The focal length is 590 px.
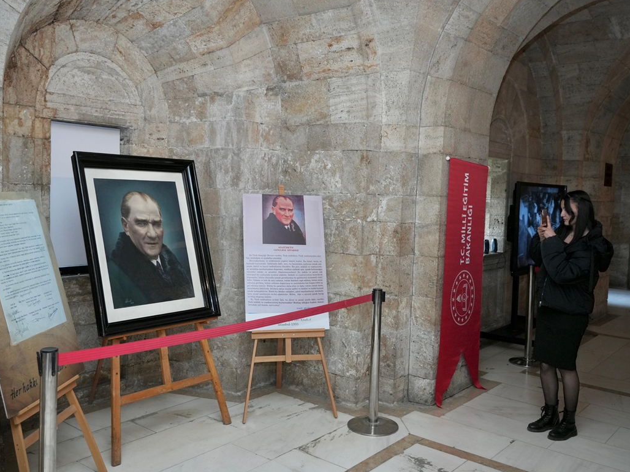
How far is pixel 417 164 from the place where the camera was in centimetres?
415

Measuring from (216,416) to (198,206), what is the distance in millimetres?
1391

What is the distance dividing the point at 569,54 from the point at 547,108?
0.65m

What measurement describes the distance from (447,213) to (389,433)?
1523 millimetres

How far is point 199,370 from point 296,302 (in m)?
1.11

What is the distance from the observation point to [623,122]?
7.30 metres

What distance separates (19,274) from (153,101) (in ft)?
6.73

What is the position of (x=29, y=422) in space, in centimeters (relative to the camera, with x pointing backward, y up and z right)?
(-375, -118, -180)

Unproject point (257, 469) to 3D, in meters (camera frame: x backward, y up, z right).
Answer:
(-3.18, -1.25, -0.31)

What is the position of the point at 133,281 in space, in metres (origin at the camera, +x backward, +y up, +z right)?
(-3.33, -0.26, -1.02)

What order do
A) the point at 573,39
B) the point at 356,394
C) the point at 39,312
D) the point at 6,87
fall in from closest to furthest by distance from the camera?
the point at 39,312, the point at 6,87, the point at 356,394, the point at 573,39

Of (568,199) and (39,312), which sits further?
(568,199)

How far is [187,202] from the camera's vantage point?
3722 millimetres

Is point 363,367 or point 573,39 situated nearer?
point 363,367

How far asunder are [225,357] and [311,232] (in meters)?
1.14

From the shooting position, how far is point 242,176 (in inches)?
169

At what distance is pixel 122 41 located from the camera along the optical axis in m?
4.16

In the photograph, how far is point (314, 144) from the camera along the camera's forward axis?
4329 millimetres

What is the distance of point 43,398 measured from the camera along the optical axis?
2205 millimetres

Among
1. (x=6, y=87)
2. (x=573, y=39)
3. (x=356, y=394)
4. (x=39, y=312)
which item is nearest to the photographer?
(x=39, y=312)

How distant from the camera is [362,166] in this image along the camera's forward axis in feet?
13.4

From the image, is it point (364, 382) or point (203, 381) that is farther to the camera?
point (364, 382)

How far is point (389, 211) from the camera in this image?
4106 millimetres
